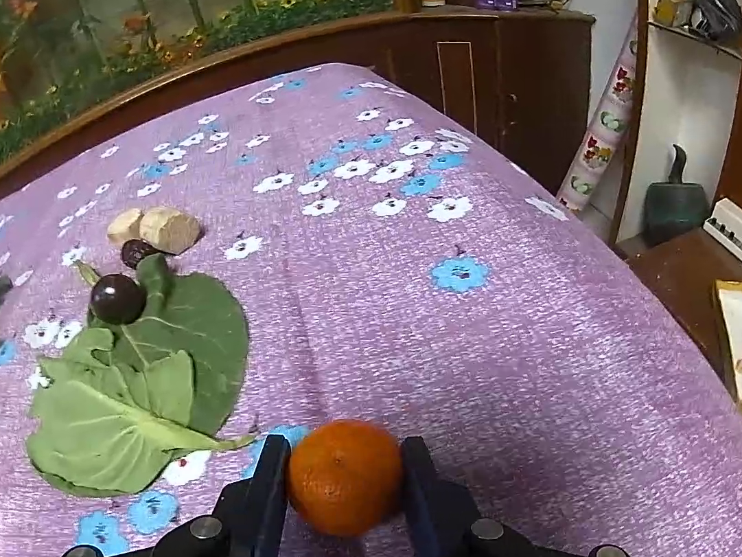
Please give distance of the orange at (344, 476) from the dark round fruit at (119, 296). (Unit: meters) Somewhere around 0.153 m.
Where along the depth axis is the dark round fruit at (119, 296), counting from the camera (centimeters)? The depth is 19.1 cm.
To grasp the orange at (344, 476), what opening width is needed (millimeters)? About 30 mm.
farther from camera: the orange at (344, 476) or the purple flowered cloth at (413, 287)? Probably the purple flowered cloth.
